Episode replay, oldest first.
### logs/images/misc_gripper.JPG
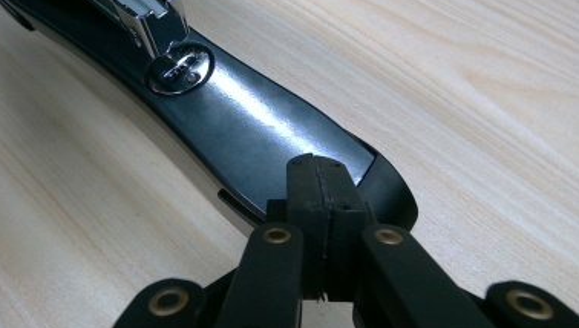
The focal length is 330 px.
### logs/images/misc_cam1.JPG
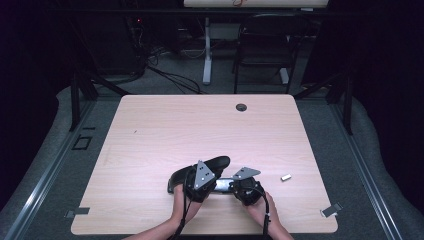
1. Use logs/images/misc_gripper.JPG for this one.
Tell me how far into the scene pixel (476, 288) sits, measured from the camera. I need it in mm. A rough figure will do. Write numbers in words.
One hundred eighteen millimetres
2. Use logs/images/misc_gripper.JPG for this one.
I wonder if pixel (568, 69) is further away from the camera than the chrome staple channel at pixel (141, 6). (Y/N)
Y
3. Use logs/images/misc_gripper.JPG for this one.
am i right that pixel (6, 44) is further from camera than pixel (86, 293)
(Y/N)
Y
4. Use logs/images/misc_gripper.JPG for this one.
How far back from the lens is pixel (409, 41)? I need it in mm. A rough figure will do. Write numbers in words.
One hundred sixty-seven millimetres
